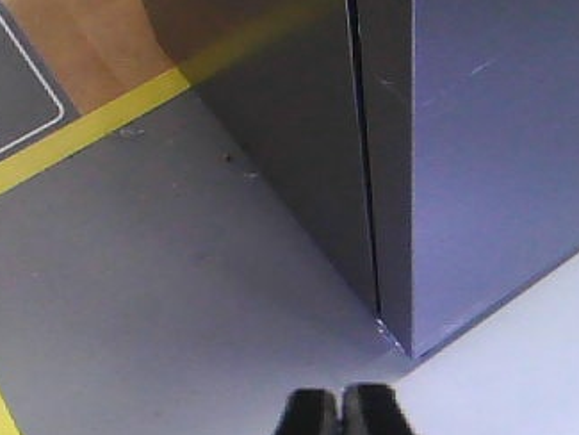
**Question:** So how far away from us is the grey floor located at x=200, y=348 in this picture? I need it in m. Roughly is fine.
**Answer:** approximately 1.17 metres

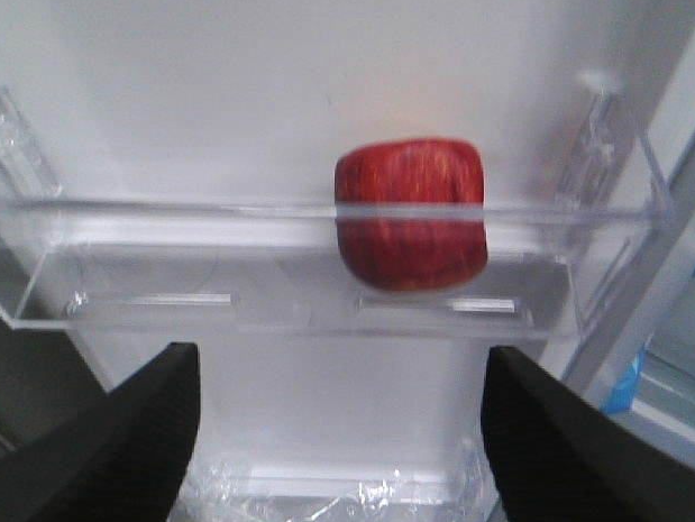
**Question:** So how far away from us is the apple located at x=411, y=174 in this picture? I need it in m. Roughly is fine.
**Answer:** approximately 0.20 metres

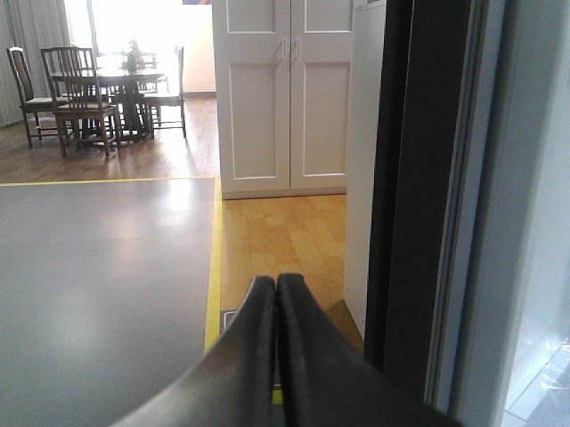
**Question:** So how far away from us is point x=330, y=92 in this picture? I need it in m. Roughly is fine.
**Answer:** approximately 2.80 metres

